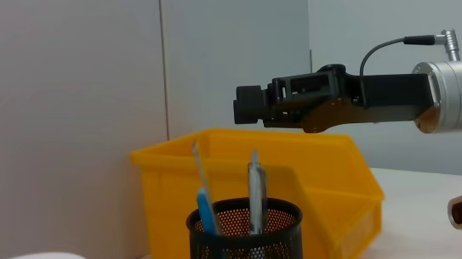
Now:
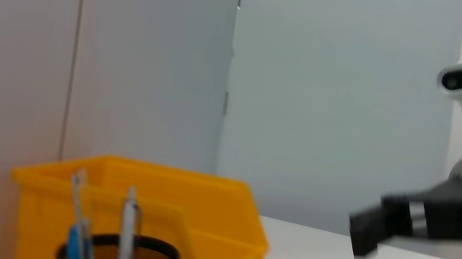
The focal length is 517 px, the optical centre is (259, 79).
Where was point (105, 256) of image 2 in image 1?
[231, 220]
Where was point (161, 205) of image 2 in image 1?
[273, 167]
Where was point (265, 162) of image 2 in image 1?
hidden
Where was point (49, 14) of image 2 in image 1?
[134, 2]
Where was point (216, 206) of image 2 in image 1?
[324, 162]
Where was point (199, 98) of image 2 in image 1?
[286, 62]
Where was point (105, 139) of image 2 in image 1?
[206, 114]
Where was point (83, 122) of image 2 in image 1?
[183, 101]
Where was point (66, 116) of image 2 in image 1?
[167, 97]
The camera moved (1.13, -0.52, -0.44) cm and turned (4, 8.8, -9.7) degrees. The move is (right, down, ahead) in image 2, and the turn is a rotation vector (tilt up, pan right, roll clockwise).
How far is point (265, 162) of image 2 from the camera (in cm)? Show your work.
Match in image 1: hidden, so can't triangulate
Depth by eye: about 93.7 cm
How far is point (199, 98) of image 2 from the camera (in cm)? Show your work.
Match in image 1: (286, 62)
Lens distortion: small
Without the rotation = (286, 62) rotated by (-4, -8.8, 9.7) degrees = (206, 96)
Shift in x = 206 - 199 = 7 px, too small to triangulate
Depth by eye: about 85.5 cm
